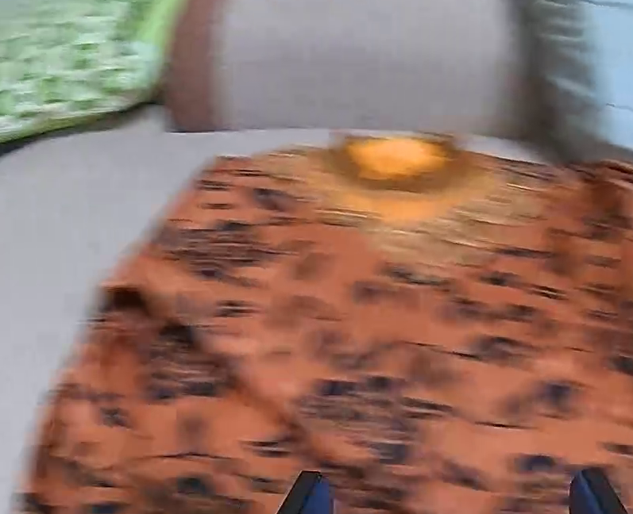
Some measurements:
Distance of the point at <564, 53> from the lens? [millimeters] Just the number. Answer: 427
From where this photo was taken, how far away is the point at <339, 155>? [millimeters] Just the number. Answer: 449
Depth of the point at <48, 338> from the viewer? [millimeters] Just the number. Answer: 328
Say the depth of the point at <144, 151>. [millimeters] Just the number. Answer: 537
